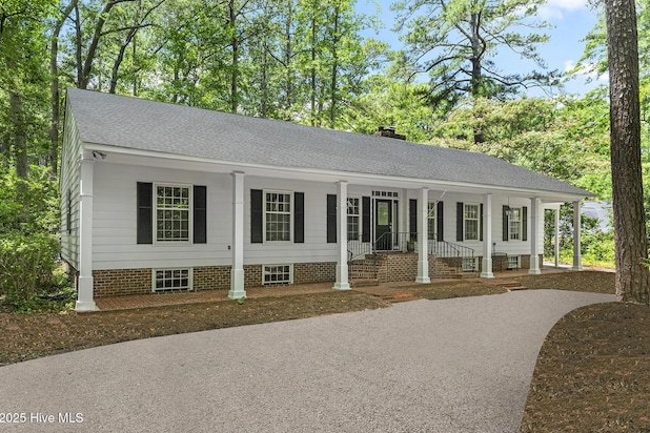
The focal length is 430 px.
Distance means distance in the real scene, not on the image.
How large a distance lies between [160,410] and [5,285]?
23.5 ft

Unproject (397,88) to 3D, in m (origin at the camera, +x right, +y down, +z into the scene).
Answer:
(4.71, -8.36, 27.79)

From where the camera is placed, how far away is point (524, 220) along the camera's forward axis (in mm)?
18508

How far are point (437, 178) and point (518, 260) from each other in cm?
805

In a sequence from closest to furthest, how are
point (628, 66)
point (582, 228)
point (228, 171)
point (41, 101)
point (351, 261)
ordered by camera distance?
1. point (628, 66)
2. point (228, 171)
3. point (351, 261)
4. point (41, 101)
5. point (582, 228)

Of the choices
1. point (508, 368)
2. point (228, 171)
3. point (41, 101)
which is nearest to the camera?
point (508, 368)

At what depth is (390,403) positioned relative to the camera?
165 inches

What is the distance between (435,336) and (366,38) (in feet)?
81.0

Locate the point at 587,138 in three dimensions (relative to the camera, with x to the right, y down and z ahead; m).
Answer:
(13.47, -4.03, 21.85)

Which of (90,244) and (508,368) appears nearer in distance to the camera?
(508,368)

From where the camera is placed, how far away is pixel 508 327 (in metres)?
7.70

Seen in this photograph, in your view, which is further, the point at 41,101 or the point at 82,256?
the point at 41,101

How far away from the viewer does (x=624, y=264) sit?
803cm

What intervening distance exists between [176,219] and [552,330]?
837 cm

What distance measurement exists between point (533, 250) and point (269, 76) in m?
19.7

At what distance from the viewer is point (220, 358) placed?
5.59 meters

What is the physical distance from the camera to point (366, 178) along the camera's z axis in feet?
37.6

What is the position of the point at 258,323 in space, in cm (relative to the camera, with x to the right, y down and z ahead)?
(-121, 193, 770)

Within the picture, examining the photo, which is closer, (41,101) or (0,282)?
(0,282)

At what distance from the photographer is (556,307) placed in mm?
9643

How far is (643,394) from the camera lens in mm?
3479

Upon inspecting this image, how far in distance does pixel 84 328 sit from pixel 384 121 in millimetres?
23179

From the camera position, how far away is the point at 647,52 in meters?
20.0
